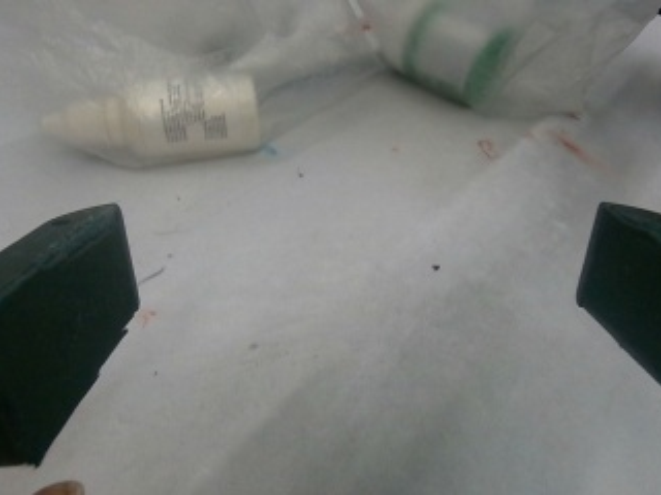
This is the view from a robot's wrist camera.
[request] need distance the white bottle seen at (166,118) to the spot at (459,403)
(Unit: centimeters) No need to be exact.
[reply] 15
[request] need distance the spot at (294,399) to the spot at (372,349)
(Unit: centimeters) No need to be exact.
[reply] 3
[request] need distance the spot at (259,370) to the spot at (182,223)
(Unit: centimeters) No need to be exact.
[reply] 7
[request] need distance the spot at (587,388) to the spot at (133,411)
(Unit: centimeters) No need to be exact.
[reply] 14
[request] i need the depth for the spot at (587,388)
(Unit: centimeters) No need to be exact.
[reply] 14
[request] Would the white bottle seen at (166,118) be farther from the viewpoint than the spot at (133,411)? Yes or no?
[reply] Yes.
